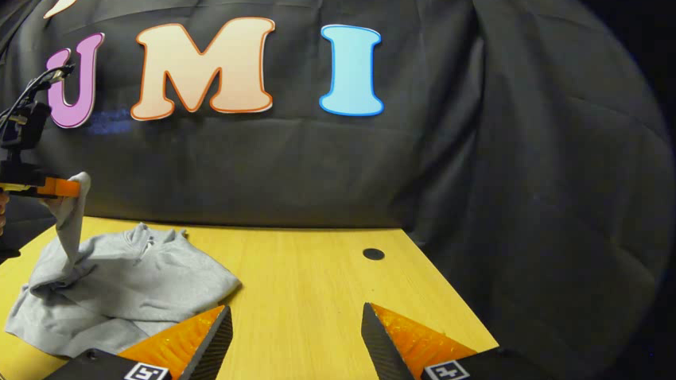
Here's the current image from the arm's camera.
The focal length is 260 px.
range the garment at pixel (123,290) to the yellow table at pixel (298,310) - 12.5 inches
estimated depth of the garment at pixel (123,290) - 11.2 inches
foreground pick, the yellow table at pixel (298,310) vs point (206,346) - point (206,346)
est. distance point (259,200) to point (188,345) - 23.4 inches
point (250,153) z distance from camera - 24.0 inches
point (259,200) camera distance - 25.7 inches
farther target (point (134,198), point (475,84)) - point (475,84)
